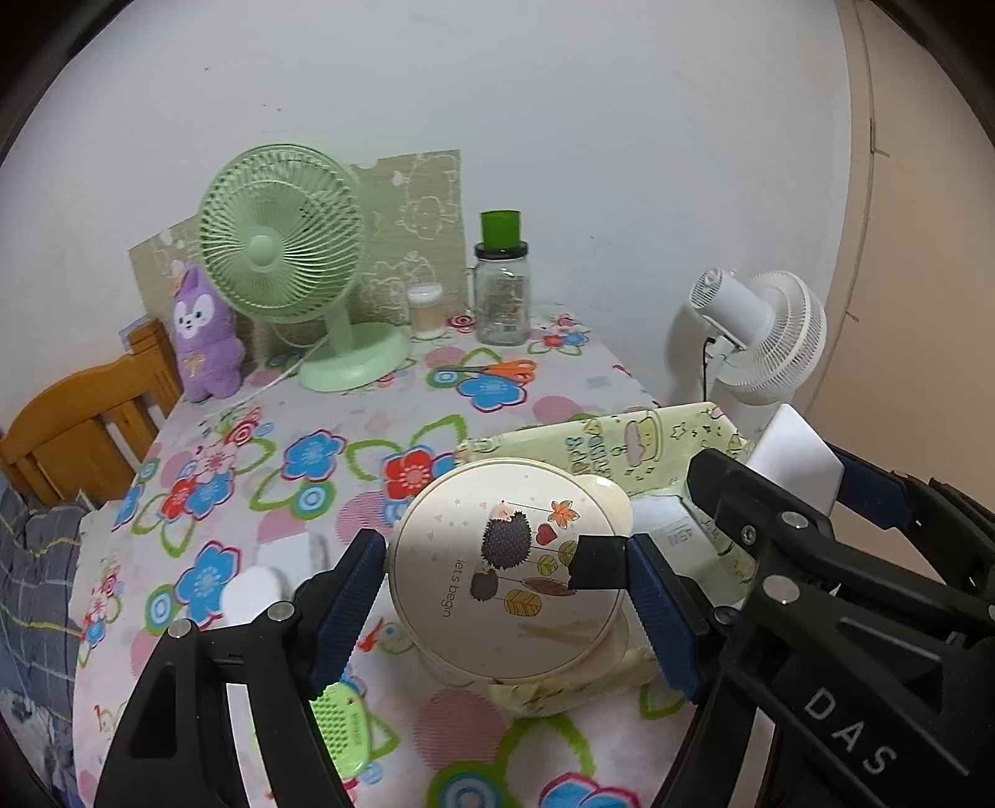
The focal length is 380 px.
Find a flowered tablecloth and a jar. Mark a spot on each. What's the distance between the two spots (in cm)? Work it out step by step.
Flowered tablecloth: at (348, 447), depth ≈ 38.4 cm
Jar: at (500, 298), depth ≈ 48.6 cm
Difference in the image plane ≈ 25.2 cm
Depth difference = 48.6 - 38.4 = 10.2 cm
Straight-line distance = √(difference in the image plane² + depth difference²) = √(25.2² + 10.2²) = 27.2 cm
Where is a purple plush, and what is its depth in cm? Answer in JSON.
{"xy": [201, 335], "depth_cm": 42.4}
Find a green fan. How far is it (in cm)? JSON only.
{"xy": [293, 261], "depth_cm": 31.7}
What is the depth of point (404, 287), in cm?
58.3
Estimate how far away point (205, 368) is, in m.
0.442
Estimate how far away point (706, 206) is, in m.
0.594
